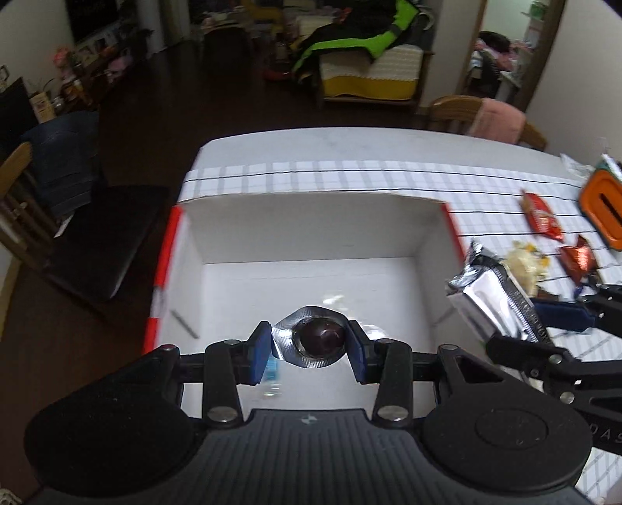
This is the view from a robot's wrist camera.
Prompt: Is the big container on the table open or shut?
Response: open

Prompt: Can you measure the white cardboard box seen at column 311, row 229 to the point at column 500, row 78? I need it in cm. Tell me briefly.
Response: approx 343.5 cm

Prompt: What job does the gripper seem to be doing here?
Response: putting wrapped items into a box

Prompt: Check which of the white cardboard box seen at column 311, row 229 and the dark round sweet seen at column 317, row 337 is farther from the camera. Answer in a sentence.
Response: It would be the white cardboard box.

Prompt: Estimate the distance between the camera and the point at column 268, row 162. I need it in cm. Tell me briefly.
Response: Depth: 45.8 cm.

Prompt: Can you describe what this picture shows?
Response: A black gripper holds a small dark round item in silver packaging over an open white box with red edges, on a table with a checked cloth and other wrapped items, with chairs and a bed in the room behind.

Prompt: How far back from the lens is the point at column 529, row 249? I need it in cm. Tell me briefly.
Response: About 37.1 cm.

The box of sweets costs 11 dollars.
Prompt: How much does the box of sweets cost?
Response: 11 dollars

